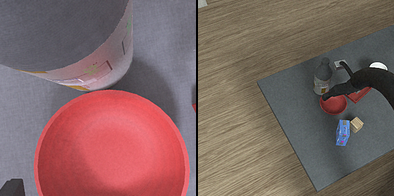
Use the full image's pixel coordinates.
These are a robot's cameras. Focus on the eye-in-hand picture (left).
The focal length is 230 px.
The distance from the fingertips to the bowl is 0.070m.
